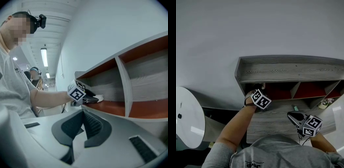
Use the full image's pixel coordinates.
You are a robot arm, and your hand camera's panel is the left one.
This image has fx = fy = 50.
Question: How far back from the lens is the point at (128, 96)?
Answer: 11.7 centimeters

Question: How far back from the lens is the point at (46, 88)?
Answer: 435.4 centimeters

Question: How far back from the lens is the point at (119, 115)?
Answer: 14.0 centimeters

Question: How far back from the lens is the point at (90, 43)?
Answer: 36.6 centimeters

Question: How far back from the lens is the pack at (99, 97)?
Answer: 32.1 centimeters

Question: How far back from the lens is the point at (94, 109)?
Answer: 24.4 centimeters

